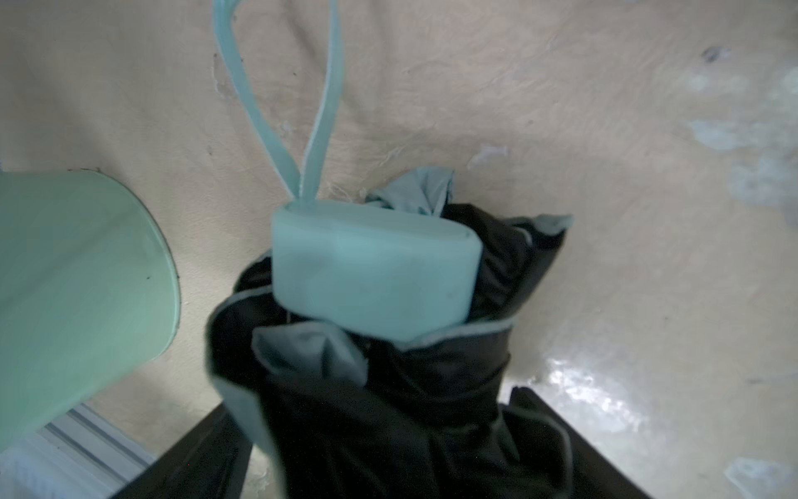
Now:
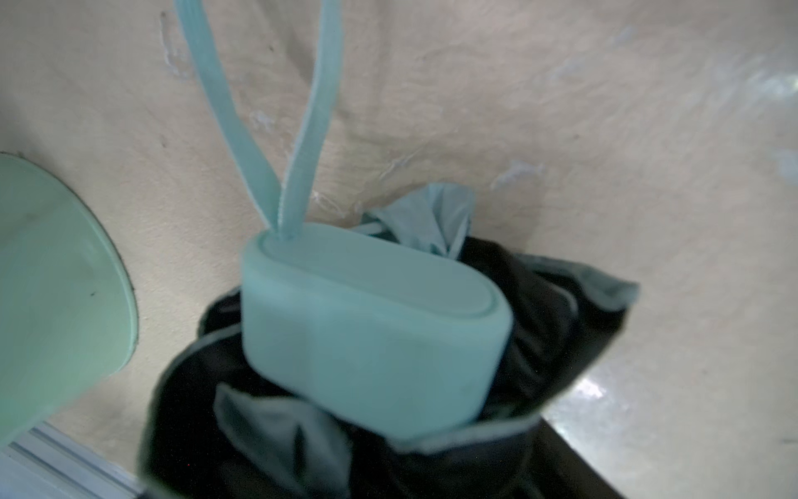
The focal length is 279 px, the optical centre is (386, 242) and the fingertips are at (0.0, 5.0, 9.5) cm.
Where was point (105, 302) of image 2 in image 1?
[156, 286]
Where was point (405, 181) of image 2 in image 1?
[399, 168]
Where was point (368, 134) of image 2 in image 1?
[368, 132]
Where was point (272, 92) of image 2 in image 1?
[295, 106]
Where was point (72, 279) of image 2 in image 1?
[131, 264]
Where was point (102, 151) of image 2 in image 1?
[162, 162]
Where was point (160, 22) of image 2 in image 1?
[212, 61]
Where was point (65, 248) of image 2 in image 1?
[127, 240]
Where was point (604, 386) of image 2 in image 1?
[579, 340]
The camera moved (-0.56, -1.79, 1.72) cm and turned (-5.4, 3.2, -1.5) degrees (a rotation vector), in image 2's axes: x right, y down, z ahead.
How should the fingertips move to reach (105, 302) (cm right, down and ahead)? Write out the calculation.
Same point in image 1: (156, 286)
Lens distortion: small
Without the rotation = (156, 286) rotated by (5.4, -3.2, 1.5) degrees = (130, 254)
Shift in y = 254 − 302 = -48 px
Pixels from centre = 254 − 242 = 12 px
Depth = (focal length × move down − pixels from centre × move ahead) / shift = (279 × (-1.79) − 12 × 1.72) / (-48) = (-499.41 − 20.64) / (-48) = -520.05 / (-48) = 10.8 cm
Right of the camera = (x − centre x) × depth / focal length = (105 − 386) × 10.8 / 279 = -10.9 cm
Down from the camera = (y − centre y) × depth / focal length = (302 − 242) × 10.8 / 279 = 2.3 cm
Offset = (right, down, depth) − fingertips = (-10.9, 2.3, 10.8) − (0.0, 5.0, 9.5) = (-10.9, -2.7, 1.3) cm
Between the fingers? no
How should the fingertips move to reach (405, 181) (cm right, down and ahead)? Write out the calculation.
Same point in image 1: (399, 168)
Lens distortion: small
Without the rotation = (399, 168) rotated by (5.4, -3.2, 1.5) degrees = (386, 139)
Shift in y = 139 − 181 = -42 px
Pixels from centre = 139 − 242 = -103 px
Depth = (focal length × move down − pixels from centre × move ahead) / shift = (279 × (-1.79) − (-103) × 1.72) / (-42) = (-499.41 − (-177.16)) / (-42) = -322.25 / (-42) = 7.7 cm
Right of the camera = (x − centre x) × depth / focal length = (405 − 386) × 7.7 / 279 = 0.5 cm
Down from the camera = (y − centre y) × depth / focal length = (181 − 242) × 7.7 / 279 = -1.7 cm
Offset = (right, down, depth) − fingertips = (0.5, -1.7, 7.7) − (0.0, 5.0, 9.5) = (0.5, -6.7, -1.8) cm
Between the fingers? no
